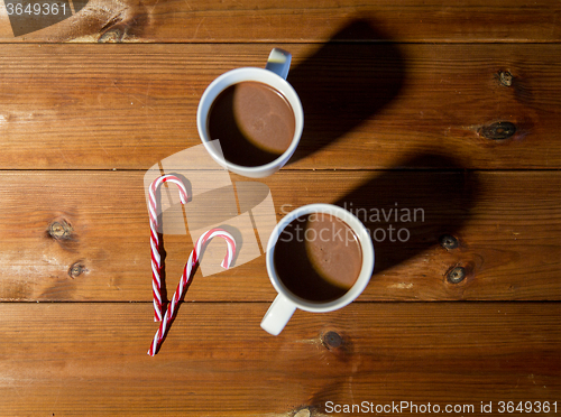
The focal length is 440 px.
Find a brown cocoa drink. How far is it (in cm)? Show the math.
Position in the image: (318, 257)
Edges: (295, 219), (340, 296)
Size in pixels = √((340 - 295)² + (296 - 219)²) = 89 px
True size ≈ 7.3 cm
Depth = focal length · true size / size in pixels = 440 · 7.3 / 89 = 36.1 cm
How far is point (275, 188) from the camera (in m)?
0.407
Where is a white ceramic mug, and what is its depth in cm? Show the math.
Position in the image: (296, 302)
Edges: (267, 331), (356, 218)
Size in pixels = √((356 - 267)² + (331 - 218)²) = 144 px
True size ≈ 11.4 cm
Depth = focal length · true size / size in pixels = 440 · 11.4 / 144 = 34.8 cm
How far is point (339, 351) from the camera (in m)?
0.405
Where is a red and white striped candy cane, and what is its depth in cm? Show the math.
Position in the image: (155, 237)
Edges: (154, 320), (166, 174)
Size in pixels = √((166 - 154)² + (320 - 174)²) = 146 px
True size ≈ 13.1 cm
Depth = focal length · true size / size in pixels = 440 · 13.1 / 146 = 39.5 cm
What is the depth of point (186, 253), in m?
0.409
